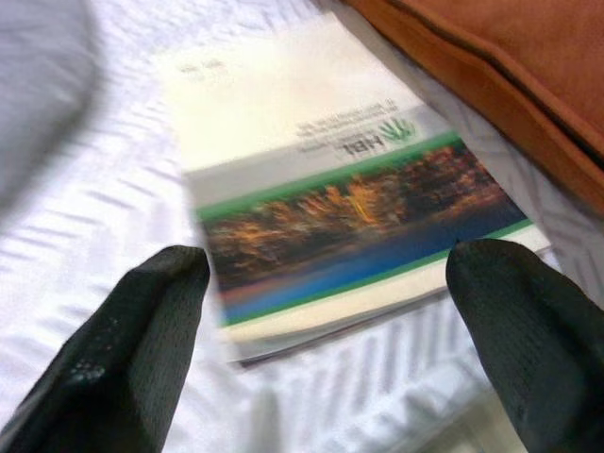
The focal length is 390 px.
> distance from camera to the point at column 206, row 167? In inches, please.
It's about 10.6 inches away.
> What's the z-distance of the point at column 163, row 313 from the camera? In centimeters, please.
It's 7.0 centimeters away.
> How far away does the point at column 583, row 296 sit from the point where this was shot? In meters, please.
It's roughly 0.067 meters from the lens.
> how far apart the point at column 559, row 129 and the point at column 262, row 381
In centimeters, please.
Roughly 21.0 centimeters.
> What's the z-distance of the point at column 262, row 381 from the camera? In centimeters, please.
The camera is 19.4 centimeters from the point at column 262, row 381.
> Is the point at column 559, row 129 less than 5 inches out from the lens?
Nope.
